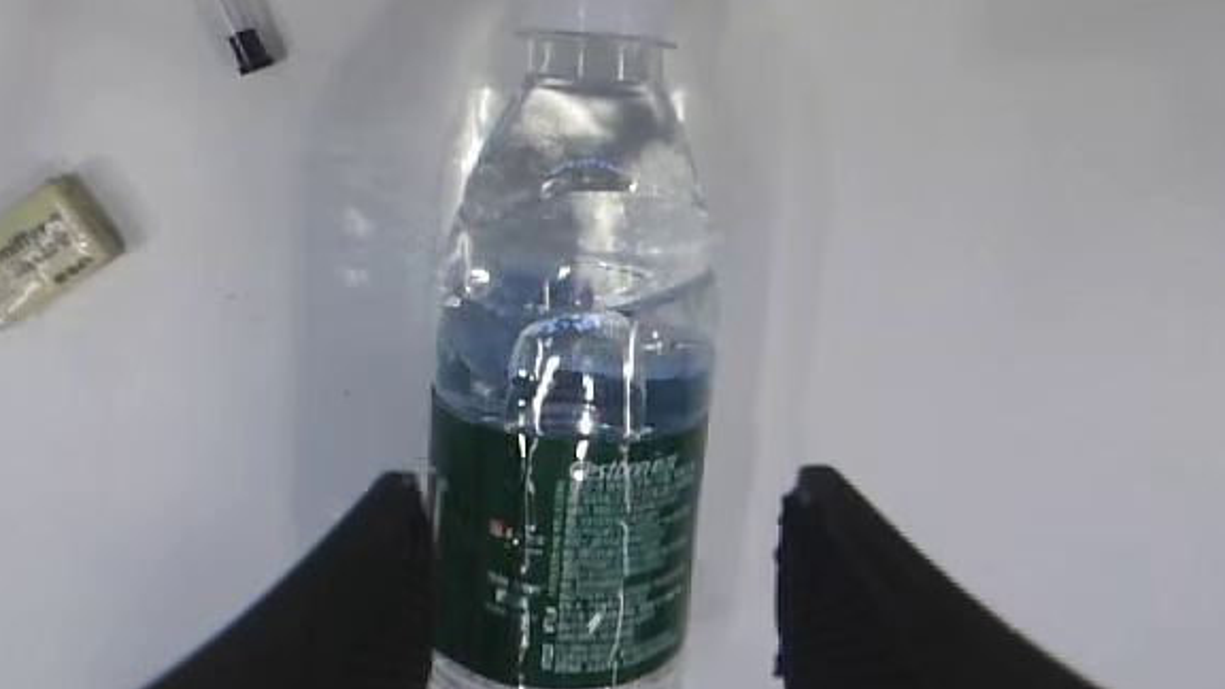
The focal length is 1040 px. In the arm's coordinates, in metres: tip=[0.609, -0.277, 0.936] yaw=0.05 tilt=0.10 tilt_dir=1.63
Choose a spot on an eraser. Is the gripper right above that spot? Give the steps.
Eraser: pixel (32, 249)
Where the gripper would land: (591, 268)
Error right in the image ≈ -0.124 m
Error up in the image ≈ -0.007 m
Image right, in the arm's axes = (cos(yaw), sin(yaw)) = (cos(0.05), sin(0.05)) = (0.999, 0.050)
Image up, in the arm's axes = (-sin(yaw), cos(yaw)) = (-0.050, 0.999)
Move = error right × image right + error up × image up = -0.124 × (0.999, 0.050) + (-0.007) × (-0.050, 0.999) = (-0.124, -0.013) m
Target = tip + move = (0.609, -0.277) + (-0.124, -0.013) = (0.485, -0.290) m
Length of the move = √((-0.124)² + (-0.013)²) = 0.125 m
Lined up (within 0.02 m)? 0.125 ≥ 0.02, so no
